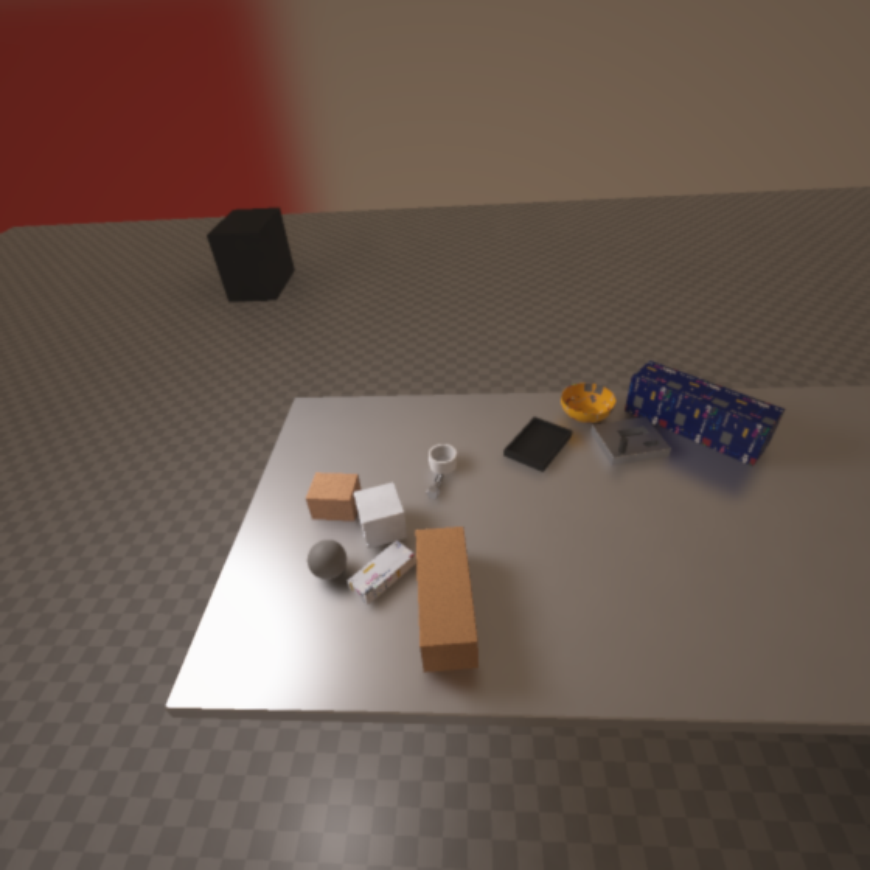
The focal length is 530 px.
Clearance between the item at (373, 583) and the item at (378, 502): 1.5 centimetres
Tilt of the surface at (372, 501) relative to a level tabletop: 0°
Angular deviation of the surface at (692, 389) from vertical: 89°
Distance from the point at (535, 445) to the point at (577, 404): 15.1 centimetres
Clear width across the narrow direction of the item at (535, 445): 7.0 centimetres
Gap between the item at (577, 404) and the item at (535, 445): 2.8 centimetres
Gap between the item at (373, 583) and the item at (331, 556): 1.8 centimetres
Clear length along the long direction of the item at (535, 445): 10.4 centimetres
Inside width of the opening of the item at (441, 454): 4.3 centimetres
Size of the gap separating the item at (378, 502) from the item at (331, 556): 3.6 centimetres
